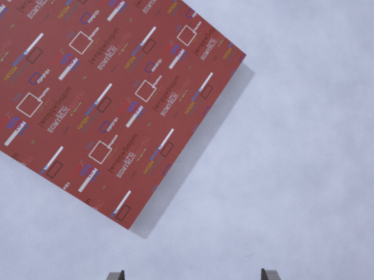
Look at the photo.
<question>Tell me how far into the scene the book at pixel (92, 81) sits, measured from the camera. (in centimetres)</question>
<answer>19.1 cm</answer>
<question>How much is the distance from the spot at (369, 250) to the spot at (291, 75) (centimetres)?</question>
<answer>17.6 cm</answer>
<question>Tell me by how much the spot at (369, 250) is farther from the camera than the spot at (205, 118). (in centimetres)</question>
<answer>3.6 cm</answer>
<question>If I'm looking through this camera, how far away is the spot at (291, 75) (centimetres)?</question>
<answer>24.6 cm</answer>
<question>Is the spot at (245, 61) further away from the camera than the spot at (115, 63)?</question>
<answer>Yep</answer>
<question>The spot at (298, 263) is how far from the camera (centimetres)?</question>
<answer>23.9 cm</answer>
